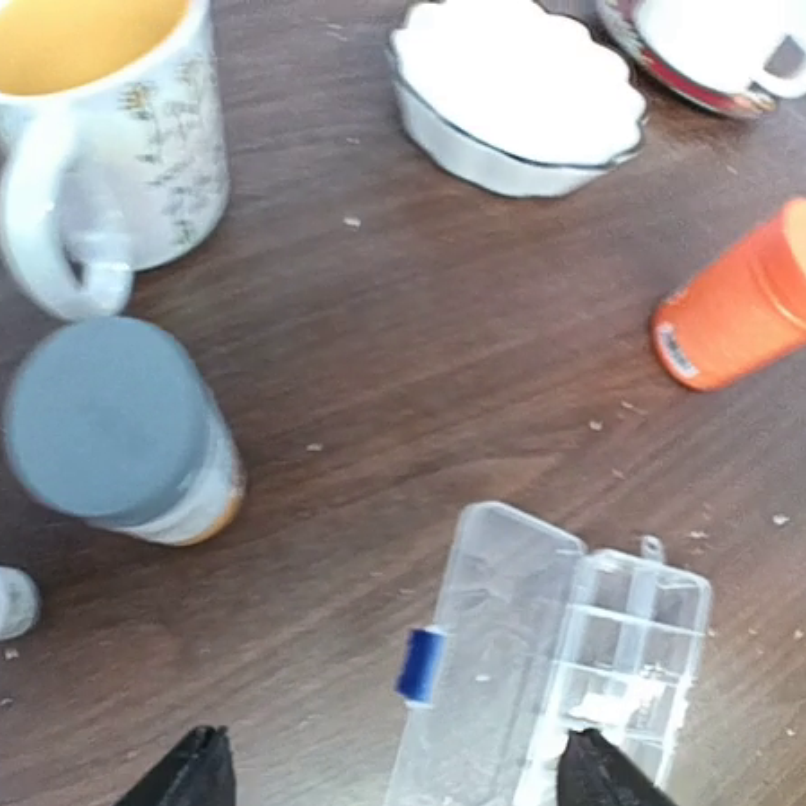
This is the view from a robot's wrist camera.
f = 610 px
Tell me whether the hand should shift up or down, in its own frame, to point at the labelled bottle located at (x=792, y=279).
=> up
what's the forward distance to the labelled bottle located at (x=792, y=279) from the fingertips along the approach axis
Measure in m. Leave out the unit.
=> 0.140
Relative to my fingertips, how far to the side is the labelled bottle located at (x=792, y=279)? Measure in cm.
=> right: 15.2
